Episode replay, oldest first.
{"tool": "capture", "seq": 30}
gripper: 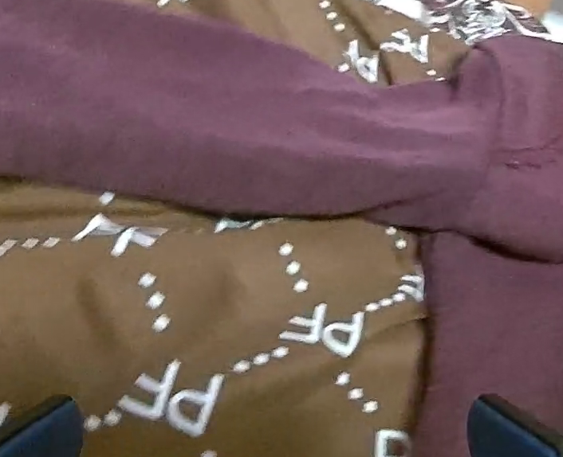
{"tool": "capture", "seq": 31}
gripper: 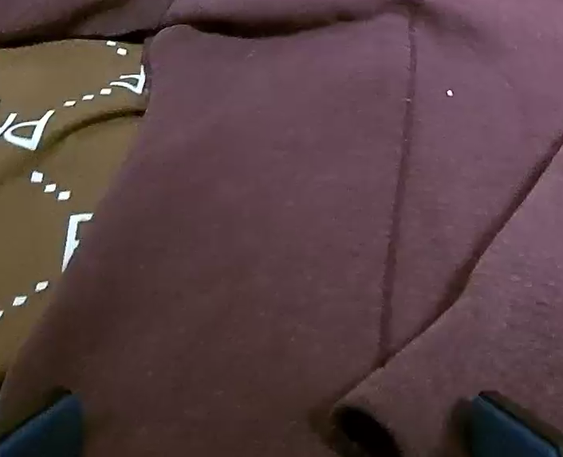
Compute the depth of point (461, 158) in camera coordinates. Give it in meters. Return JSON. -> {"value_m": 0.238}
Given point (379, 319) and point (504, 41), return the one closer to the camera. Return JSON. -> {"value": "point (379, 319)"}
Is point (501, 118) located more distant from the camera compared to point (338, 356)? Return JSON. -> {"value": true}
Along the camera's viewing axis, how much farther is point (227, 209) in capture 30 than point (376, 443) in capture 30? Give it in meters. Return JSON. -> {"value_m": 0.045}
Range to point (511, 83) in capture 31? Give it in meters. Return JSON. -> {"value_m": 0.283}
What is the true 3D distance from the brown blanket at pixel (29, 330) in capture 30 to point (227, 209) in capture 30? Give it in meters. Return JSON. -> {"value_m": 0.113}
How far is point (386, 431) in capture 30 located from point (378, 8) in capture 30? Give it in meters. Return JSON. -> {"value_m": 0.330}
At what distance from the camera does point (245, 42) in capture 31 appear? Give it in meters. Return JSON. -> {"value_m": 0.284}
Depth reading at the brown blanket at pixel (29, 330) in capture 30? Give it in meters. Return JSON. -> {"value_m": 0.202}
